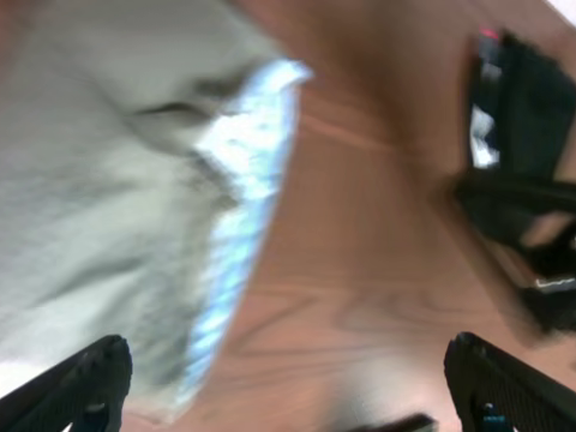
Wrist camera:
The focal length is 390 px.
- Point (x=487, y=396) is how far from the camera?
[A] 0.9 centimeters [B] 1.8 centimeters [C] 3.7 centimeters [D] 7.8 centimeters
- D
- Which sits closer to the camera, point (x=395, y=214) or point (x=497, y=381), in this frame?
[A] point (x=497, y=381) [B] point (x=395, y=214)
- A
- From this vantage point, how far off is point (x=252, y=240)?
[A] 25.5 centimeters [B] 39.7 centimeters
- B
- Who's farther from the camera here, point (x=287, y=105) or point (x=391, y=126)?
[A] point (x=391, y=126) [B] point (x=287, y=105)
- A
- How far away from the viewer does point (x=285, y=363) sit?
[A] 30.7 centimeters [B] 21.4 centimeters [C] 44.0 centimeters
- C
